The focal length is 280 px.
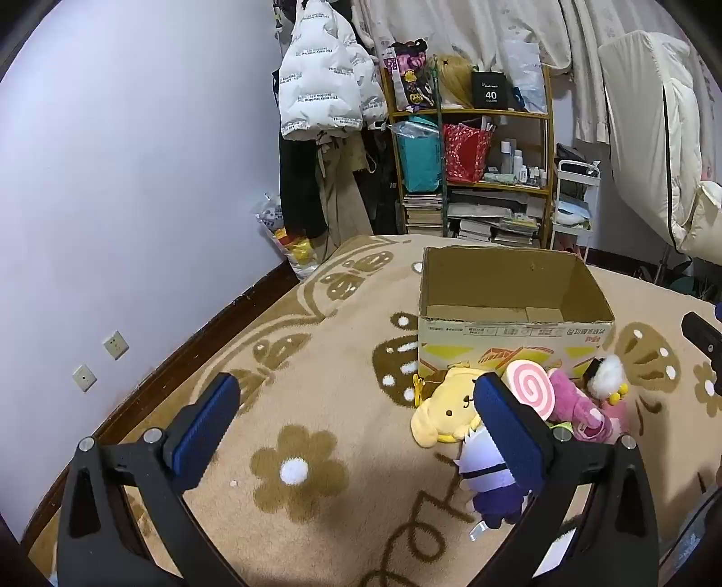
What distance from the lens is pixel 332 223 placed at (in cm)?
127.7

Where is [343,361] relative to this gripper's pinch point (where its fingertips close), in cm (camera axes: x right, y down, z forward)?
(-1.9, 5.9, 25.5)

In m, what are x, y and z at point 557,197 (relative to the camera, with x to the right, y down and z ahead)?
(0.814, -0.392, 0.864)

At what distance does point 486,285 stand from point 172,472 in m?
0.423

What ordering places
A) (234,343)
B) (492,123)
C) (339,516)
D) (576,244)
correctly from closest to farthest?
(339,516) < (234,343) < (492,123) < (576,244)

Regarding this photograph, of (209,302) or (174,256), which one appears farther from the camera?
(209,302)

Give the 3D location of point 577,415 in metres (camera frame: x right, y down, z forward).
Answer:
(0.237, 0.129, 0.207)

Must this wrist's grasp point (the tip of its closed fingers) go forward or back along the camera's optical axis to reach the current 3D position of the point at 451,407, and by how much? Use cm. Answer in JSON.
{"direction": "forward", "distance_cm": 13.4}

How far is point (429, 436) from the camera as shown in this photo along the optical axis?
0.255 m

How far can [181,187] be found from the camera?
91.5 centimetres

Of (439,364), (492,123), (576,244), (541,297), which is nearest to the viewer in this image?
(439,364)

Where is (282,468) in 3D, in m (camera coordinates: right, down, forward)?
(-0.084, 0.197, 0.264)

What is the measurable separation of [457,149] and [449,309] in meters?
0.879

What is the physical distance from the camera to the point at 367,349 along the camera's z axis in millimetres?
395

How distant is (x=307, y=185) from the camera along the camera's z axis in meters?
1.104

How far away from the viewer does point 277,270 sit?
143.6cm

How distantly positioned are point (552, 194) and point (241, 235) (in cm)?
139.9

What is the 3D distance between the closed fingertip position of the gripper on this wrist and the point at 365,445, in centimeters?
20.3

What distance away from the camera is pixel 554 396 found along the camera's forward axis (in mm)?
231

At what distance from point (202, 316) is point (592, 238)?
6.616 ft

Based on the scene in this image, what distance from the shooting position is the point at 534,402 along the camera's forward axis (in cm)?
23.1

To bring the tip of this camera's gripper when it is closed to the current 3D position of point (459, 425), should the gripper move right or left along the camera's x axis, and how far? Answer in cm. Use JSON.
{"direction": "right", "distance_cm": 10.7}

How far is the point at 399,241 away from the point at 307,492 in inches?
23.31

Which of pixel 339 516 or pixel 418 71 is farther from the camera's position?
pixel 418 71

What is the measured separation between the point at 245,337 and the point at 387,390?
11.44 inches

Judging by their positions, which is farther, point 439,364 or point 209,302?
point 209,302

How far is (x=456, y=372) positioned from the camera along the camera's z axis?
0.299m
